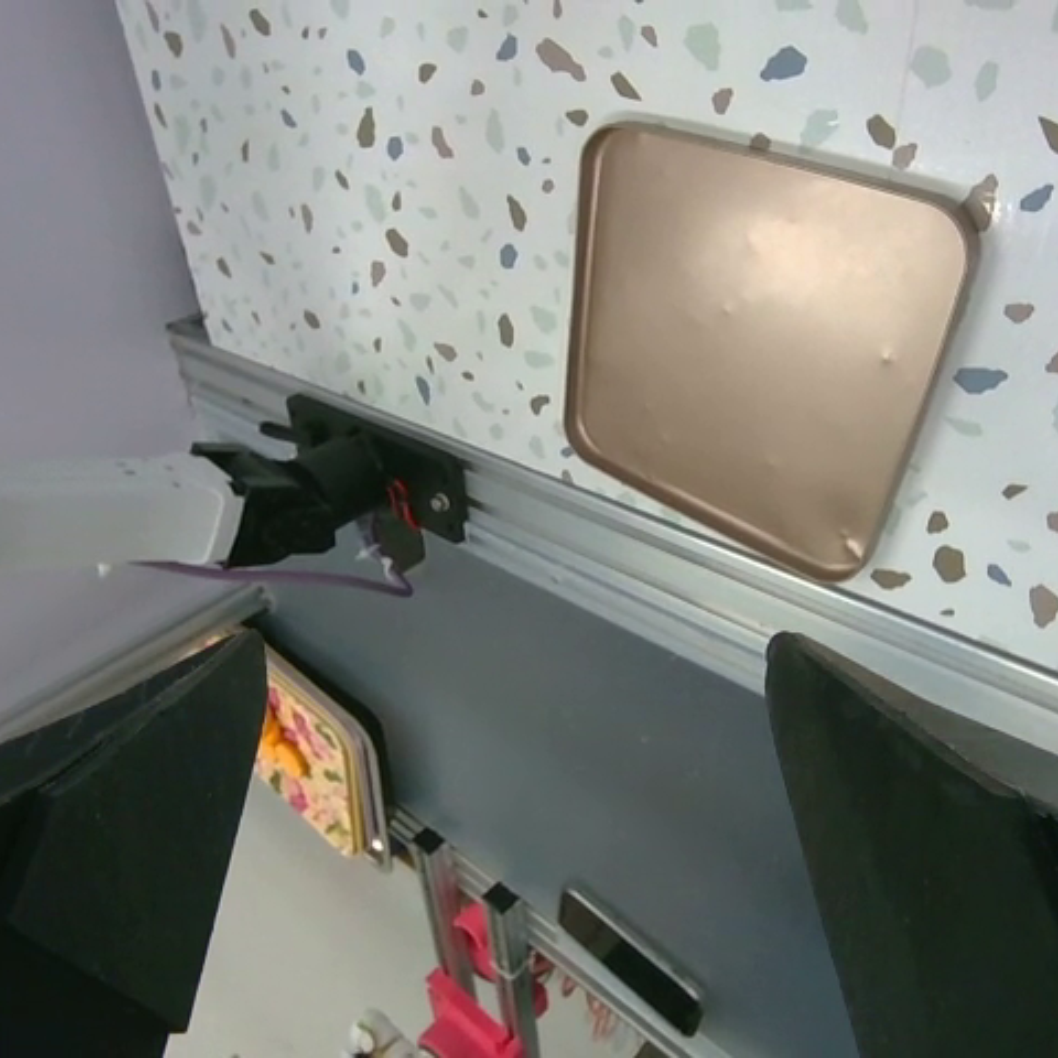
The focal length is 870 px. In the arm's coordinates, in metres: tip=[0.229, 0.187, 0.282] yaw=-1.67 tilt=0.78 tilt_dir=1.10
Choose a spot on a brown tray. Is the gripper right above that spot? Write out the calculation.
Brown tray: at (765, 303)
Where the gripper would land: (1030, 271)
Gap right in the picture ≈ -0.102 m
Gap up in the picture ≈ -0.036 m
Picture right, in the arm's axes = (cos(yaw), sin(yaw)) = (cos(-1.67), sin(-1.67)) = (-0.099, -0.995)
Picture up, in the arm's axes = (-sin(yaw), cos(yaw)) = (0.995, -0.099)
Move = gap right × picture right + gap up × picture up = -0.102 × (-0.099, -0.995) + (-0.036) × (0.995, -0.099) = (-0.026, 0.105) m
Goal = tip + move = (0.229, 0.187) + (-0.026, 0.105) = (0.203, 0.292) m
Distance to move = √((-0.026)² + 0.105²) = 0.108 m
Lined up (within 0.02 m)? 0.108 ≥ 0.02, so no
